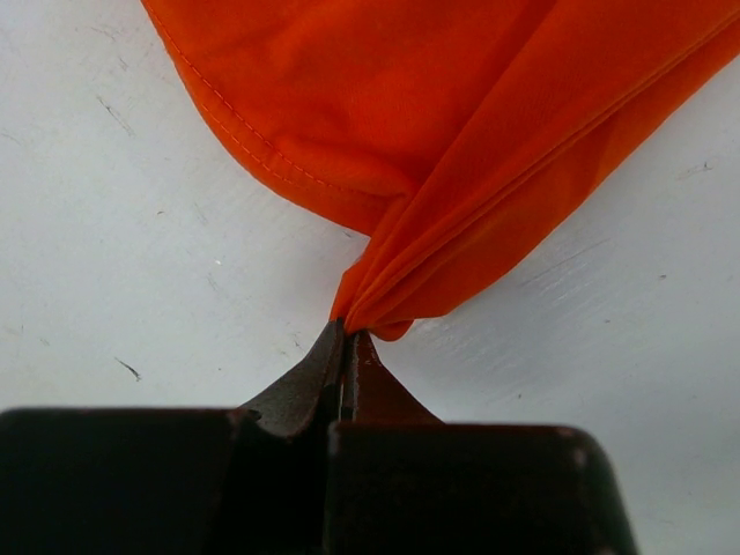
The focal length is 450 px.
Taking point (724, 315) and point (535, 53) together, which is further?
point (724, 315)

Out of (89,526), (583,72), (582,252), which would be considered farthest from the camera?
(582,252)

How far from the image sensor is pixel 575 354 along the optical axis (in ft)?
0.532

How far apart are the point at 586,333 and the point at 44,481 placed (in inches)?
6.36

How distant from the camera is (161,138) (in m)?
0.151

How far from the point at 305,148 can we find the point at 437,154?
0.135 feet

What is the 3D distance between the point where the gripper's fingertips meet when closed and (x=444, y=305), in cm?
3.3

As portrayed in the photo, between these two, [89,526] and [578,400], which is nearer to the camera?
[89,526]

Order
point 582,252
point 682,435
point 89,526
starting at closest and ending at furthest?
point 89,526
point 582,252
point 682,435

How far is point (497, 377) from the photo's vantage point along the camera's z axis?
0.171 meters

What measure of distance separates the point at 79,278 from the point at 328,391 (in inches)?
5.63

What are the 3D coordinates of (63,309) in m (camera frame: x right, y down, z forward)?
(-0.128, 0.012, 0.188)

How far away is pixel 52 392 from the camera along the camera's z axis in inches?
8.24

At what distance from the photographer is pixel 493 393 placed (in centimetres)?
17.4

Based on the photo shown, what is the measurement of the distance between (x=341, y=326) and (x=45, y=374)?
6.19 inches

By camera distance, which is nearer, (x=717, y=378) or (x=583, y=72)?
(x=583, y=72)

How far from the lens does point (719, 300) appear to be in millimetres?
146

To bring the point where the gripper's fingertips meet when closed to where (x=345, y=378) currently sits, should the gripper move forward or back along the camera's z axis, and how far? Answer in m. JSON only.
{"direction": "back", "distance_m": 0.049}

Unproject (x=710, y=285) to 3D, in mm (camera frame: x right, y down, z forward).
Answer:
(111, 1, 145)

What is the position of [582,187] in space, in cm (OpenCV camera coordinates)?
(6.3, -2.7, 13.3)

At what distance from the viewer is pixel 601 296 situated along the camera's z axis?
5.98 inches

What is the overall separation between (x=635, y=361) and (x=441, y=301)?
0.244 ft

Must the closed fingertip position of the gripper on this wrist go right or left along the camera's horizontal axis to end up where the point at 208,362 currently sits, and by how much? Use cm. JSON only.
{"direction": "left", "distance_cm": 6.1}

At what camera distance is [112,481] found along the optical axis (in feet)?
0.101

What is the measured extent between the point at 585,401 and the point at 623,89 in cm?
11.0

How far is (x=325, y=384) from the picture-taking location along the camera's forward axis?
0.304 feet

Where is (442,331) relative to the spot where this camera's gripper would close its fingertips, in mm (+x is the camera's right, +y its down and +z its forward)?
(33, 1, 17)
